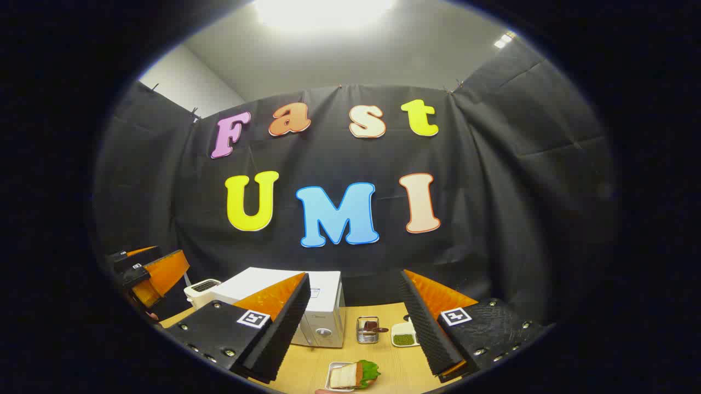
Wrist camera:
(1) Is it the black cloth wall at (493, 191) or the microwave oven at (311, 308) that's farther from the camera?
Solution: the black cloth wall
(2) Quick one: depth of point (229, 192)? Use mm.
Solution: 733 mm
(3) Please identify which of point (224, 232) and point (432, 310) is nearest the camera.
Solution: point (432, 310)
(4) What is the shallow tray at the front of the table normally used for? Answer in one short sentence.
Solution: It is normally used to hold or carry food.
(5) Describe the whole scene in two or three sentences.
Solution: A wide, round-edged view shows a pale wooden table with a white box-shaped appliance and a few small containers of food-like items. Behind it hangs a dark cloth with big colourful letters spelling "Fast UMI". Black and orange gripper fingers reach in from both sides.
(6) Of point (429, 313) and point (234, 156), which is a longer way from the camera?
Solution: point (234, 156)
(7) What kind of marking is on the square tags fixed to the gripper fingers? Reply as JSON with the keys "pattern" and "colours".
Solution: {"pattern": "blocky square code", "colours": ["black", "white"]}
